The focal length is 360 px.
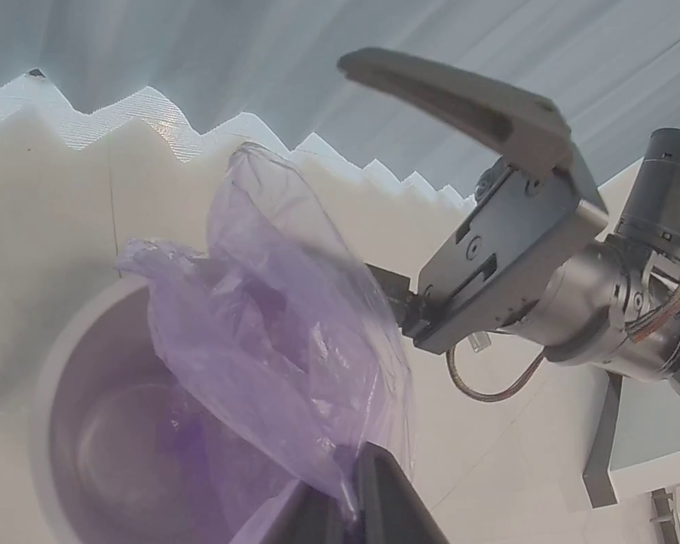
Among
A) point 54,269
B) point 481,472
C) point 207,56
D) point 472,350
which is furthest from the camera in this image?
point 472,350

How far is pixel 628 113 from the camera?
100.6 cm

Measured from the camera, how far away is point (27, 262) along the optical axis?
33.7 centimetres

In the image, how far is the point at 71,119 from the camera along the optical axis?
1.480ft

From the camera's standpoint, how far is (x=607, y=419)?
1.29 meters

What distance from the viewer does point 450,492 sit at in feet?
1.96

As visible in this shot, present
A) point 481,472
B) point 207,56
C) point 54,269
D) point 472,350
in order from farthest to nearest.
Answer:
point 472,350
point 481,472
point 207,56
point 54,269

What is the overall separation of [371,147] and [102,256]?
631 mm

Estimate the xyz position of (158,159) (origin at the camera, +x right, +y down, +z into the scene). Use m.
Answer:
(-0.299, -0.184, 0.534)

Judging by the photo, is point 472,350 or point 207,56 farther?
point 472,350

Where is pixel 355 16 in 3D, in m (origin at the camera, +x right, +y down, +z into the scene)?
(0.024, -0.421, 0.511)

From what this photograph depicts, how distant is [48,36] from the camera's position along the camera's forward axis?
34.9cm

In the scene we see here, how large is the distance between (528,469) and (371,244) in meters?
0.71

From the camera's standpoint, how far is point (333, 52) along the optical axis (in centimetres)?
56.7

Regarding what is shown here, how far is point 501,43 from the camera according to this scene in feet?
2.00

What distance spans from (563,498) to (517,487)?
0.30 metres

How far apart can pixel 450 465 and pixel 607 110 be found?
118.7 cm

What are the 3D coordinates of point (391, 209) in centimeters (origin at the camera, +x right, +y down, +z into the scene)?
(13.9, -16.7, 94.4)

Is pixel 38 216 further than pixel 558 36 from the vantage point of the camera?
No

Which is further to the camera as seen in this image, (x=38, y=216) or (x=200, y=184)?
(x=200, y=184)

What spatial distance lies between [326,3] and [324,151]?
0.37 meters

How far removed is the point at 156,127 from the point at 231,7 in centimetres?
24.6

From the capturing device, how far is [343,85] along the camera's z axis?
625 mm
